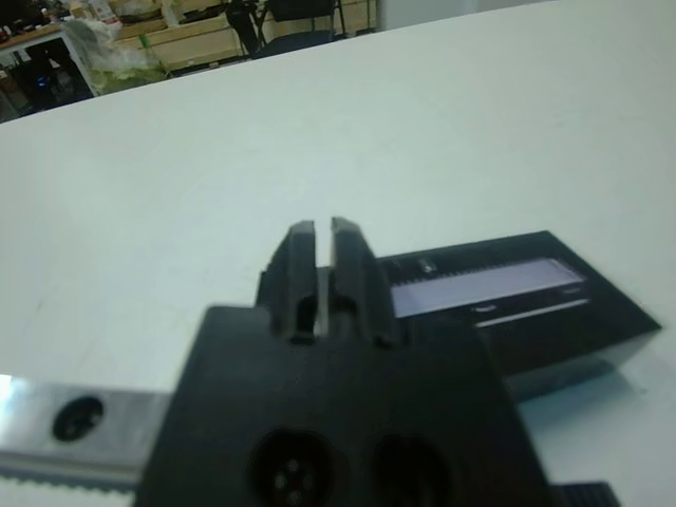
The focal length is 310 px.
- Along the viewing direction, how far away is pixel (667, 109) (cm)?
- 22.2cm.
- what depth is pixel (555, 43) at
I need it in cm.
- 33.2cm.
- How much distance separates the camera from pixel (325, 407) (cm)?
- 4.4cm.
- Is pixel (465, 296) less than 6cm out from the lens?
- Nope.
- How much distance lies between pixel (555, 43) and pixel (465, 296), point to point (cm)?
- 38.4cm.
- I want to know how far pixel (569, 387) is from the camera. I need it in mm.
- 109mm.
